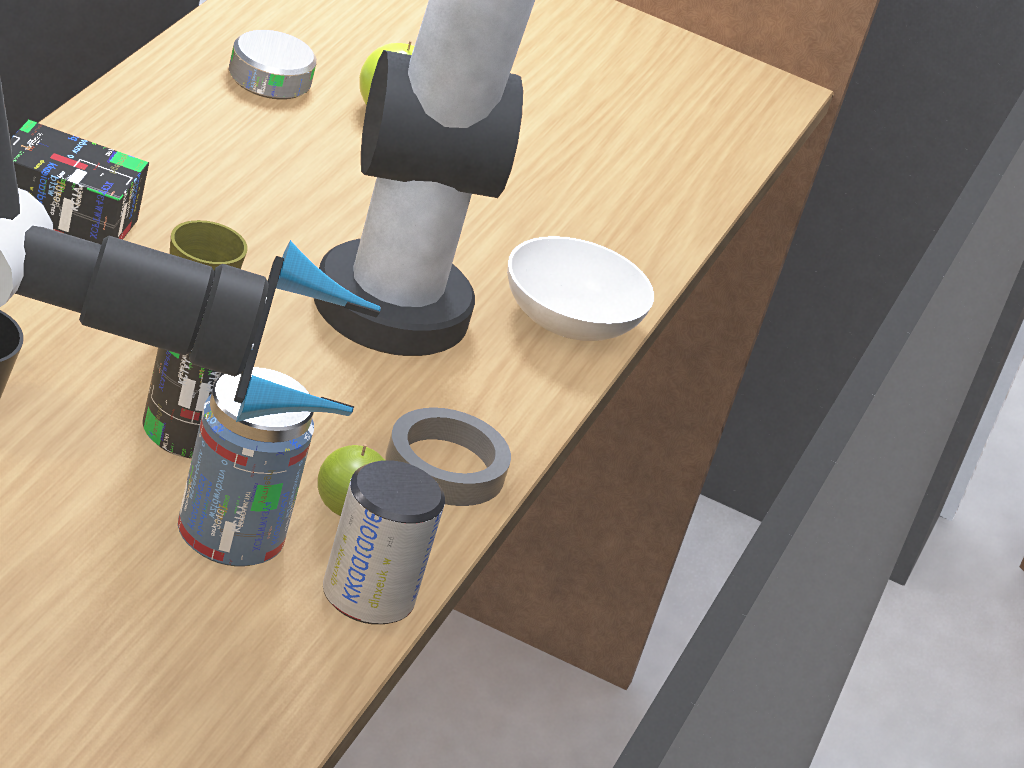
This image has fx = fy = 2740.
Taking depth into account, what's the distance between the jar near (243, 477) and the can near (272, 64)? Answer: My estimate is 0.76 m.
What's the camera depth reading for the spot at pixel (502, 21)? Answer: I'd estimate 2.24 m.
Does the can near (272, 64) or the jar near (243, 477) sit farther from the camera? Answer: The more distant is the can.
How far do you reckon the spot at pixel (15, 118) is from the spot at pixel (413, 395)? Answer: approx 0.81 m
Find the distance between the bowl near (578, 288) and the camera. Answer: Roughly 2.58 m.
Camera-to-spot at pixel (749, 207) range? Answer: I'd estimate 2.82 m.
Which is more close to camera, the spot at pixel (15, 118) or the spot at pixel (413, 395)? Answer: The spot at pixel (413, 395) is nearer.
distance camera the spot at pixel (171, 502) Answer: 2.18 m from the camera.
